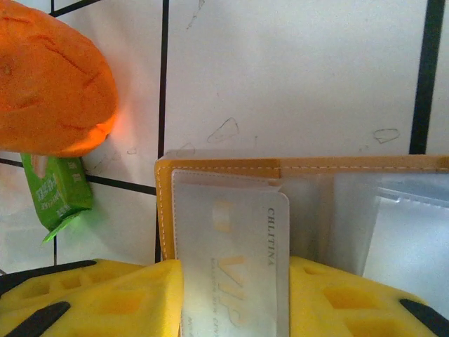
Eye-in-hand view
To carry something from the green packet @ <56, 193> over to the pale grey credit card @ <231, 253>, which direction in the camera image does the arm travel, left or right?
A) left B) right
B) right
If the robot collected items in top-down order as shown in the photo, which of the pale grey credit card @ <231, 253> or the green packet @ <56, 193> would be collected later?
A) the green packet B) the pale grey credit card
B) the pale grey credit card
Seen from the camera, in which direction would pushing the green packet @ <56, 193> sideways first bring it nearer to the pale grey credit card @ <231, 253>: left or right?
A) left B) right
B) right
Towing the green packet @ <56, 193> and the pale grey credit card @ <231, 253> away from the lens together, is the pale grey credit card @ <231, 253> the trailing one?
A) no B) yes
B) yes
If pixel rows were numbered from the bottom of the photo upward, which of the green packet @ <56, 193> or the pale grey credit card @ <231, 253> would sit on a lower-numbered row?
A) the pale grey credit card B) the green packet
A) the pale grey credit card
